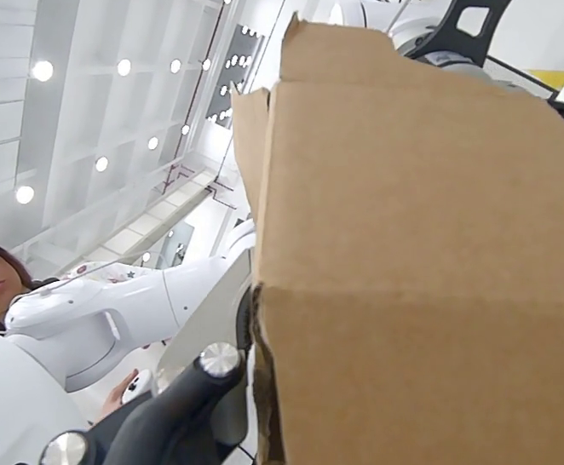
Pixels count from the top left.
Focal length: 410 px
(1) camera to point (74, 246) longer than camera to point (557, 276)?
Solution: yes
(2) please estimate depth for point (217, 175)
Measure in feet. Digits only.
Solution: 22.2
(3) Can you measure point (53, 106) to point (217, 175)? Measure in feet. Digits only.
Solution: 8.8
